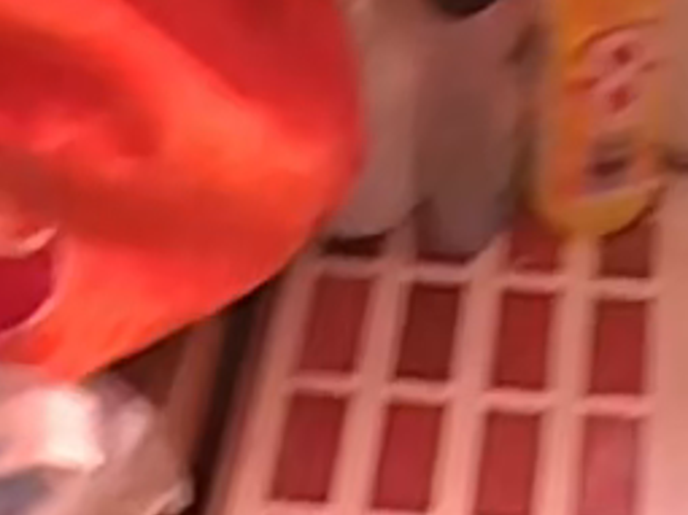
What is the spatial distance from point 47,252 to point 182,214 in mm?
50

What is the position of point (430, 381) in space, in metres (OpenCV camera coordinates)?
(0.035, 0.050, 0.677)

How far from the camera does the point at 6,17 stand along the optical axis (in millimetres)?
512

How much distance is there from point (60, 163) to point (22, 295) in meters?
0.051

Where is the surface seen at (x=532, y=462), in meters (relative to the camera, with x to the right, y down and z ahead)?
(0.073, 0.079, 0.647)

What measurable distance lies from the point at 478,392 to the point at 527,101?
4.64 inches

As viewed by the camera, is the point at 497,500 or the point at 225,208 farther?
the point at 497,500

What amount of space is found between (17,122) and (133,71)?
4.0 cm

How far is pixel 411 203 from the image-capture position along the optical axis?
0.707 m

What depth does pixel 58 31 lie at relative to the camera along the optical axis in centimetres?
52.0

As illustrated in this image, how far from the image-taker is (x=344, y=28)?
63.6 centimetres

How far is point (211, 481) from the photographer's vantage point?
2.159ft

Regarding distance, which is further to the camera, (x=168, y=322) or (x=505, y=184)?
(x=505, y=184)

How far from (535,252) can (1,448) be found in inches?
10.04

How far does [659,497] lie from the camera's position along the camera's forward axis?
63.0 cm

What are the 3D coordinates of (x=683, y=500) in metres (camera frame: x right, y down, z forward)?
(0.128, 0.092, 0.630)

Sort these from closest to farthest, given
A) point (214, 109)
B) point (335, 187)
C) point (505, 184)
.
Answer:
point (214, 109)
point (335, 187)
point (505, 184)

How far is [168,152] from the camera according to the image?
0.546 metres

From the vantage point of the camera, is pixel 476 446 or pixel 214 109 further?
pixel 476 446

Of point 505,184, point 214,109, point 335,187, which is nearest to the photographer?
point 214,109

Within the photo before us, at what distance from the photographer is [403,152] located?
691mm

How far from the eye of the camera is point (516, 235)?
2.348 ft

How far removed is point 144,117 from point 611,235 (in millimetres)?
252
